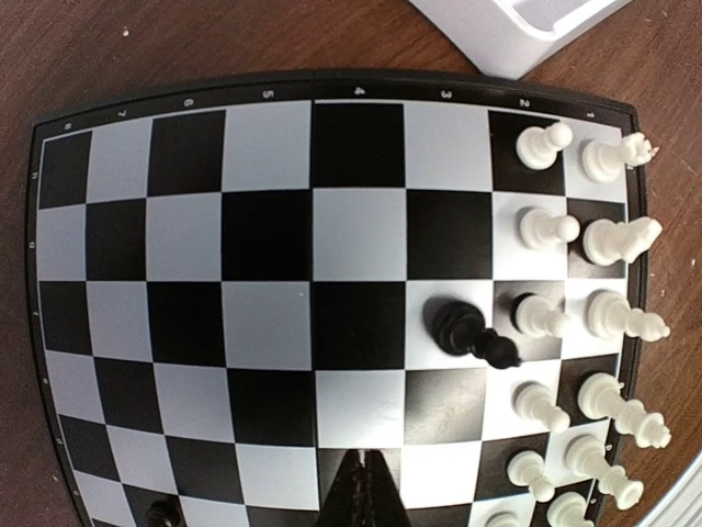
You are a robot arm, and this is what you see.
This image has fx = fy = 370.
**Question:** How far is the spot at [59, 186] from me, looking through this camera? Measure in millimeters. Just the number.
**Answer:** 120

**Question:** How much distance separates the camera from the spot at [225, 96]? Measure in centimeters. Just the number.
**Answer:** 12.0

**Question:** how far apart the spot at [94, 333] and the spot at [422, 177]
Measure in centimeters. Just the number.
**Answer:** 14.3

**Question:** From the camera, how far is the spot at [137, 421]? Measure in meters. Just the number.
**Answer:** 0.127

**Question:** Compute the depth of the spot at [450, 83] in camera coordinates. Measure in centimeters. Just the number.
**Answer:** 12.2

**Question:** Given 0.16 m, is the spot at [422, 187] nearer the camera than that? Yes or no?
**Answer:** Yes.

